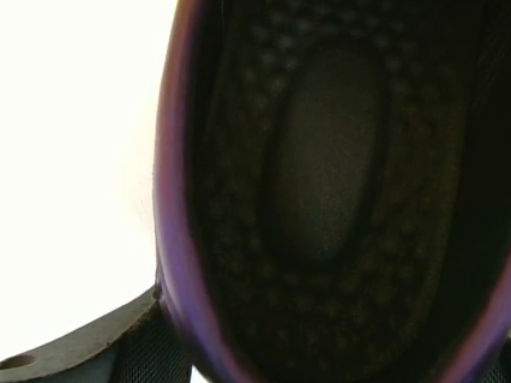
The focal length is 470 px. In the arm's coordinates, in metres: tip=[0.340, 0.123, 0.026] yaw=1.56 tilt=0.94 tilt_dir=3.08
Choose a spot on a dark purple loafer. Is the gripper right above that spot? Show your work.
Dark purple loafer: at (372, 76)
Where the gripper would land: (314, 274)
Offset right in the picture ≈ 0.015 m
Offset up in the picture ≈ 0.056 m
Picture right, in the arm's axes = (cos(yaw), sin(yaw)) = (cos(1.56), sin(1.56)) = (0.011, 1.000)
Picture up, in the arm's axes = (-sin(yaw), cos(yaw)) = (-1.000, 0.011)
Move = offset right · picture right + offset up · picture up = 0.015 · (0.011, 1.000) + 0.056 · (-1.000, 0.011) = (-0.056, 0.016) m
Goal = tip + move = (0.340, 0.123) + (-0.056, 0.016) = (0.284, 0.139) m
Length of the move = √((-0.056)² + 0.016²) = 0.058 m
Lined up (within 0.02 m)? 0.058 ≥ 0.02, so no
